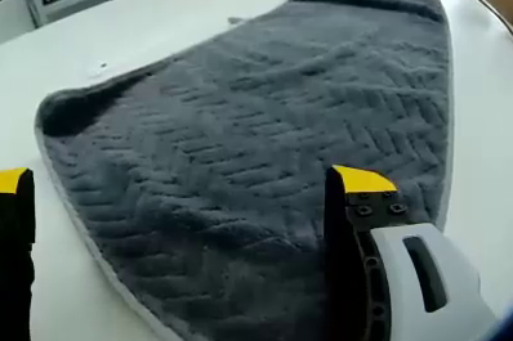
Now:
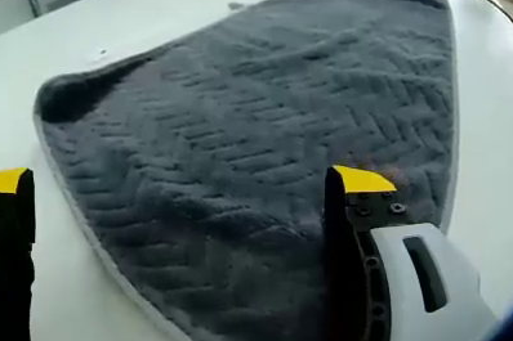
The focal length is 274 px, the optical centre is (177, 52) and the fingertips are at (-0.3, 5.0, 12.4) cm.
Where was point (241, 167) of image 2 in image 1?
[238, 181]
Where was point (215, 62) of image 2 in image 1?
[214, 76]
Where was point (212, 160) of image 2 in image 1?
[209, 173]
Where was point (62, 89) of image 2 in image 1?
[63, 103]
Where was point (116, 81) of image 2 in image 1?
[117, 96]
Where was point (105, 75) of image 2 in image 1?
[105, 89]
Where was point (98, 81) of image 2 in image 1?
[99, 96]
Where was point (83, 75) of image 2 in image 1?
[83, 90]
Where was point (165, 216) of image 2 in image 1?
[164, 228]
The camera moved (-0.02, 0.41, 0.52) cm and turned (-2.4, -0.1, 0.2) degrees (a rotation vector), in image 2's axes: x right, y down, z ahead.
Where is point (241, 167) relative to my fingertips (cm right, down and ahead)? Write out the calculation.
Same point in image 1: (238, 181)
Lens distortion: too large to triangulate
Depth by eye ≈ 16.1 cm
Right of the camera ≈ 4.1 cm
Down from the camera ≈ 7.4 cm
Offset = (right, down, depth) - fingertips = (4.1, 7.4, 16.1) - (-0.3, 5.0, 12.4) = (4.4, 2.4, 3.7) cm
Between the fingers? no
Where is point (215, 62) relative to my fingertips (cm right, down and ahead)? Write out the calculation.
Same point in image 1: (214, 76)
Lens distortion: small
With the camera's turn undone = (214, 76) rotated by (2.4, 0.1, -0.2) degrees = (214, 64)
Parallax in y = 64 - 62 = 2 px, too small to triangulate
Depth by eye ≈ 29.6 cm
Right of the camera = (x - centre x) * depth / focal length = (215 - 177) * 29.6 / 274 = 4.1 cm
Down from the camera = (y - centre y) * depth / focal length = (62 - 52) * 29.6 / 274 = 1.1 cm
Offset = (right, down, depth) - fingertips = (4.1, 1.1, 29.6) - (-0.3, 5.0, 12.4) = (4.4, -3.9, 17.2) cm
Between the fingers? no
